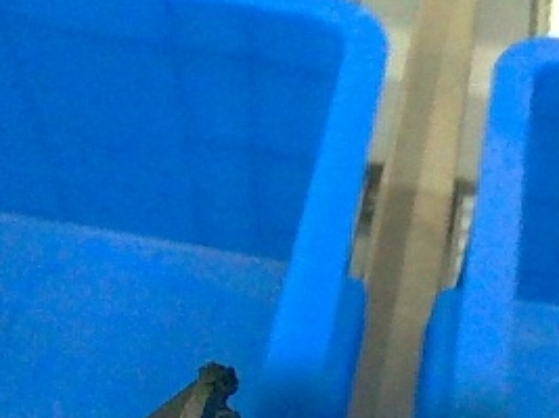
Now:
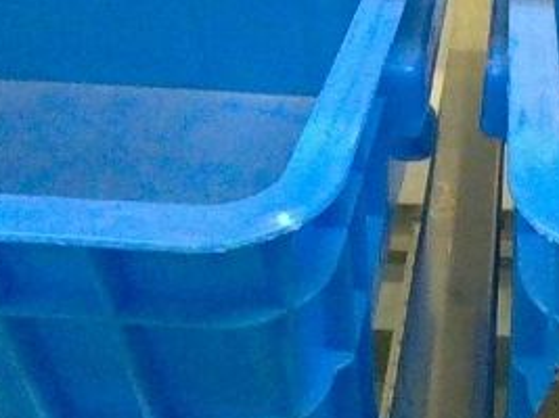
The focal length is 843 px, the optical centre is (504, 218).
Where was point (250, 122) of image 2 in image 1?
[116, 282]
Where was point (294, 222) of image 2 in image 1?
out of view
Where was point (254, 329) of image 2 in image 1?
out of view
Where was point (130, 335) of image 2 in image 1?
out of view
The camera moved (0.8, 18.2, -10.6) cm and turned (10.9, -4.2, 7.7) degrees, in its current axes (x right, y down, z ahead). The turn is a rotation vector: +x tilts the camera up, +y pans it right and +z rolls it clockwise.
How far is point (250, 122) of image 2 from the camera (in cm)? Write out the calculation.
In image 1: (116, 282)
Lens distortion: small
With the camera's turn undone = (116, 282) rotated by (-10.9, 4.2, -7.7) degrees = (198, 491)
Disparity in y = 491 - 122 = 369 px
Pixels from centre = 491 - 218 = 273 px
Depth = (focal length × move down - pixels from centre × move ahead) / disparity = (843 × 18.2 - 273 × (-10.6)) / 369 = (15342.6 - (-2893.8)) / 369 = 18236.4 / 369 = 49.4 cm
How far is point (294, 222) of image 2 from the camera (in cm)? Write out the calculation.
In image 1: out of view, so can't triangulate
Depth by eye ≈ 18.3 cm
